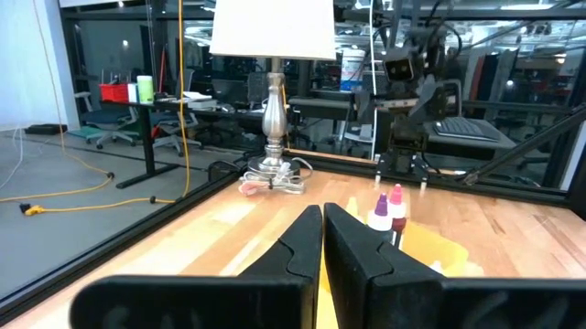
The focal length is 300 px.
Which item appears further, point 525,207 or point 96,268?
point 525,207

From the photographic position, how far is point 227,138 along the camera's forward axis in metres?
3.031

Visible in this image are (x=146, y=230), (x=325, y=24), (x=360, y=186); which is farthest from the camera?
(x=360, y=186)

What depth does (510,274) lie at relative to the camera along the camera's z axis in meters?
0.399

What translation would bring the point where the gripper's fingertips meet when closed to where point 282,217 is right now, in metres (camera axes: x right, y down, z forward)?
(-0.034, 0.071, 0.429)

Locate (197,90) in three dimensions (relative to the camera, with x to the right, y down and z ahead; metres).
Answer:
(-0.896, -0.697, 2.691)

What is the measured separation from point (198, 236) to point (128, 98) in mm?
2162

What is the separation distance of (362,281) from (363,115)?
1.541 ft

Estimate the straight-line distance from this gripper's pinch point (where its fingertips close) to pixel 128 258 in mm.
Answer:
391

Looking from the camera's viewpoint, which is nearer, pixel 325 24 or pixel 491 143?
pixel 325 24

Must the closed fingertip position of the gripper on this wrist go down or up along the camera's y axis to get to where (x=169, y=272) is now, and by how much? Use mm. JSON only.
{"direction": "down", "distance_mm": 117}

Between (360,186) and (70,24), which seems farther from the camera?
(70,24)

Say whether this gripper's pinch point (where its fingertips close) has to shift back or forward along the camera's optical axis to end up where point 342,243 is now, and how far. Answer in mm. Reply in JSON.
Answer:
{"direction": "back", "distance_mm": 34}

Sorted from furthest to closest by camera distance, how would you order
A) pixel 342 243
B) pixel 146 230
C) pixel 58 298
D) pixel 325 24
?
pixel 325 24, pixel 146 230, pixel 58 298, pixel 342 243

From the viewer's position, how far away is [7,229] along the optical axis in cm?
172.0

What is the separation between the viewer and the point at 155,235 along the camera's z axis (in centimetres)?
45.9

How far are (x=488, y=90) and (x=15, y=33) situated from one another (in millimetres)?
4233

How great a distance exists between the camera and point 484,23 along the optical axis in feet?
7.988

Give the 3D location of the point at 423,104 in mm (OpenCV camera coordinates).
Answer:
(196, -96, 453)

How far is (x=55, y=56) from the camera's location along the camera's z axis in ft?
9.650

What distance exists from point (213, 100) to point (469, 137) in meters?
1.797

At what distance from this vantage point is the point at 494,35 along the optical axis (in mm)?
2446

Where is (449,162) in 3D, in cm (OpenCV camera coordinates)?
(44.8, -1.5, 86.1)

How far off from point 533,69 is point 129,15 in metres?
3.819

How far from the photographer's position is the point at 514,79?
2.499 meters

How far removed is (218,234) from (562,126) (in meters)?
0.738

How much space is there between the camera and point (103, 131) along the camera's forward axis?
3.288m
